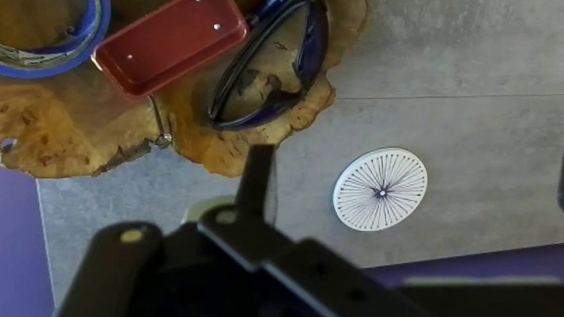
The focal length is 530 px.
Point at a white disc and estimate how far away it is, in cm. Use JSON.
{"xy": [380, 188], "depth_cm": 54.9}
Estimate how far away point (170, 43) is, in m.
0.380
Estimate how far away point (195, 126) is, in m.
0.422
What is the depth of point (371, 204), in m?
0.556
